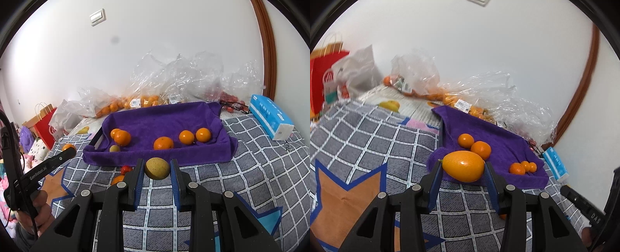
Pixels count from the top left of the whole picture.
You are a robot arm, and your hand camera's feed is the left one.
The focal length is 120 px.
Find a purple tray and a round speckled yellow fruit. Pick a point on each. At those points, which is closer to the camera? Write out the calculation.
Purple tray: at (164, 120), depth ≈ 36.5 cm
Round speckled yellow fruit: at (157, 168), depth ≈ 10.6 cm
Depths: 10.6 < 36.5
Answer: round speckled yellow fruit
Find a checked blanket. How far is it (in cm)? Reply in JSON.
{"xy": [252, 165], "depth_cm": 16.9}
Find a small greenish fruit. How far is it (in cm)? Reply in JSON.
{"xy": [114, 148], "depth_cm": 25.9}
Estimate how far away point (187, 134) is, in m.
0.252
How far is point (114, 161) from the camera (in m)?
0.238
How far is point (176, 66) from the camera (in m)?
0.407
